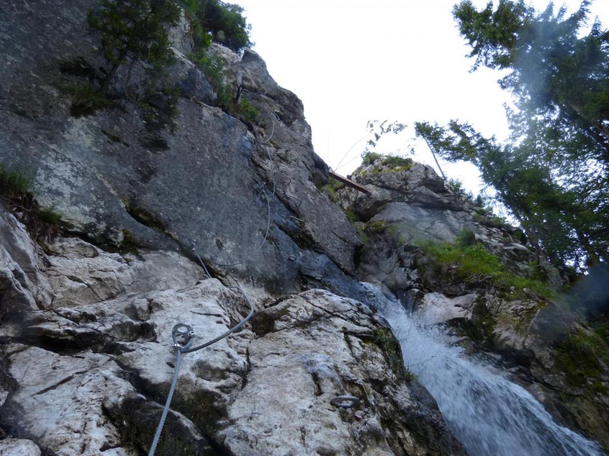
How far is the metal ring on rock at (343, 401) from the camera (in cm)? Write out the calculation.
Edges: (330, 401), (359, 401)
True span ≈ 27.6 cm
Span in the image = 359 - 330 = 29 px
Focal length ≈ 380 px
Distance = focal length × true span / span in the image = 380 × 27.6 / 29 = 361.7 cm
